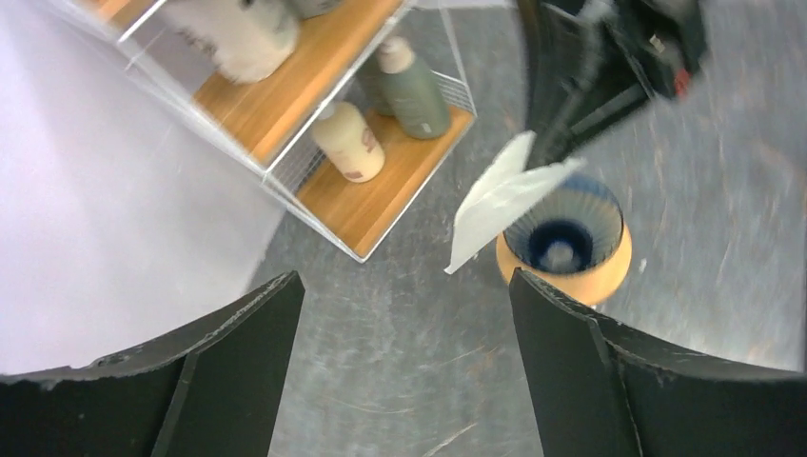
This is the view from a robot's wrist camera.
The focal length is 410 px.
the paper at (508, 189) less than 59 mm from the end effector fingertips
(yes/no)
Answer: no
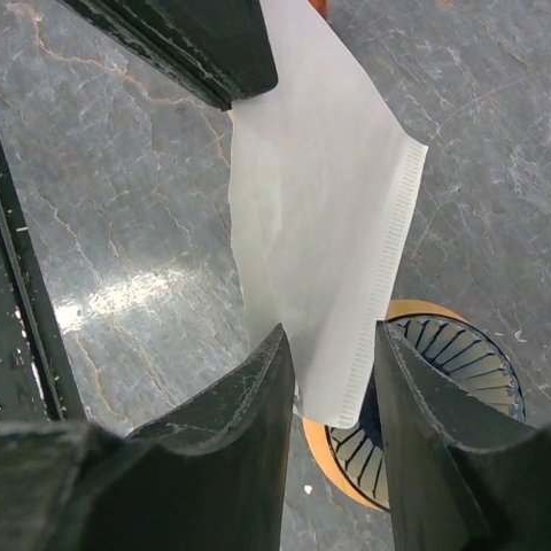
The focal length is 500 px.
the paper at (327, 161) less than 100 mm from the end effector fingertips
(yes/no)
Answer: yes
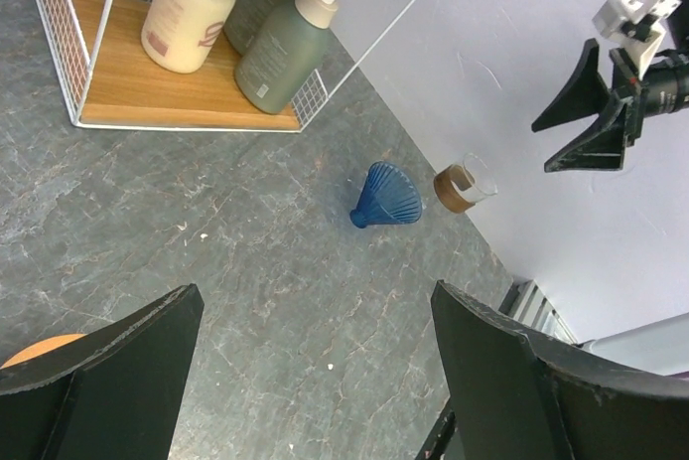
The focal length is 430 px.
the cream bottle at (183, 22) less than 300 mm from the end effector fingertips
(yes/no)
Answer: no
